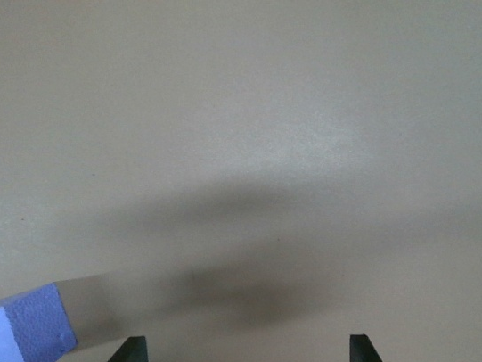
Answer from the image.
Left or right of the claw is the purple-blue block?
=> Left.
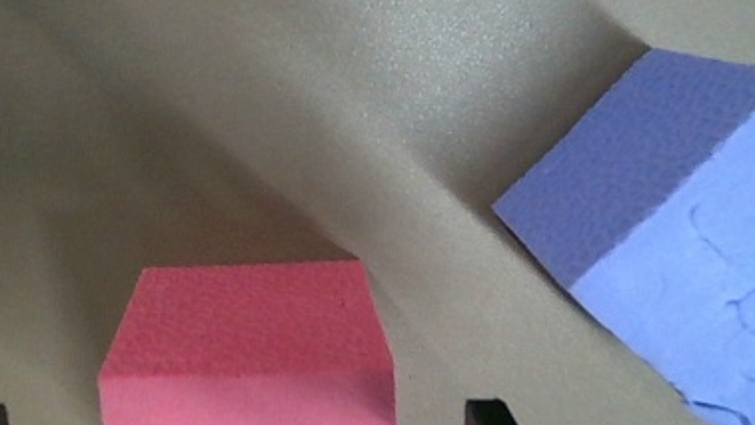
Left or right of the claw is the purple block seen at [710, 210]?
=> Right.
